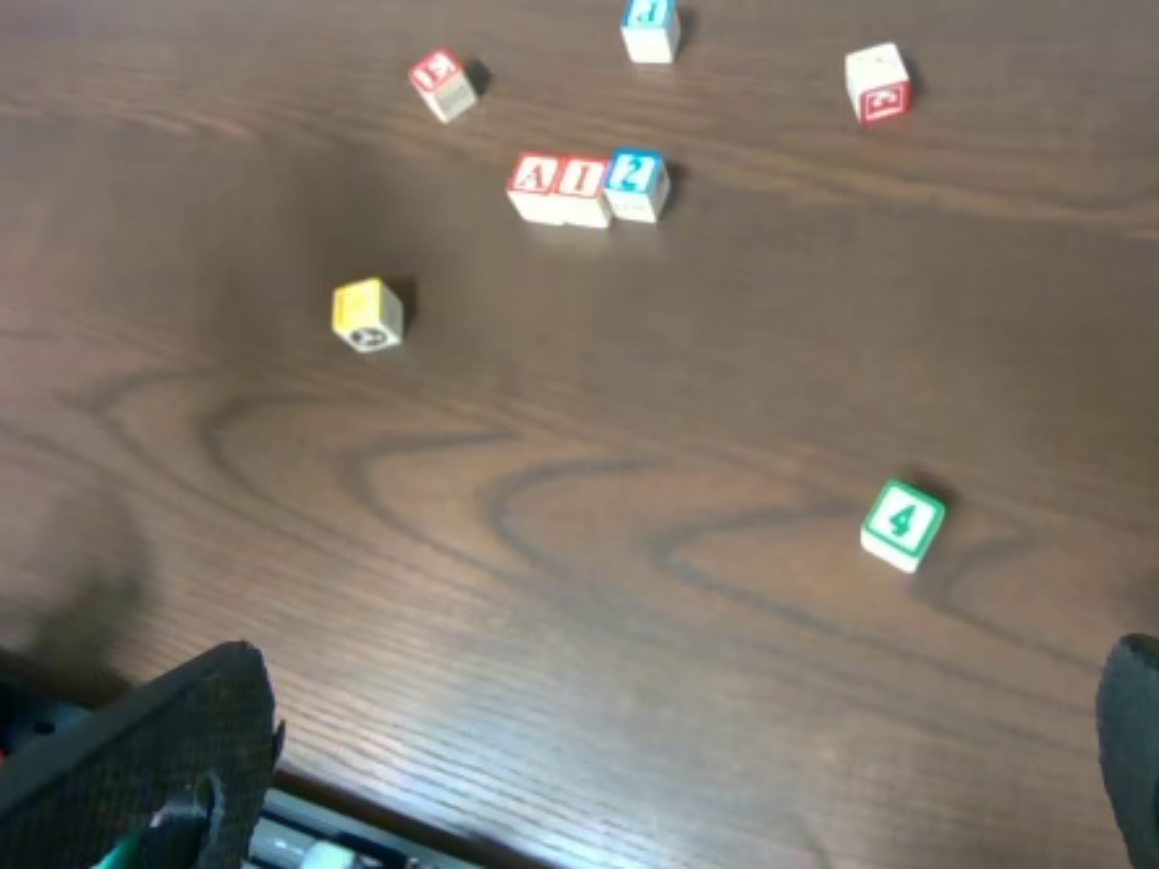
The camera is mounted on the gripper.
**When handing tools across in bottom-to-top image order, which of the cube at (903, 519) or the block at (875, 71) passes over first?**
The cube.

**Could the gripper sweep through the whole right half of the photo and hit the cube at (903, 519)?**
Yes.

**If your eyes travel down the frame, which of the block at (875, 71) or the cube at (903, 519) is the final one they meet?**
The cube.

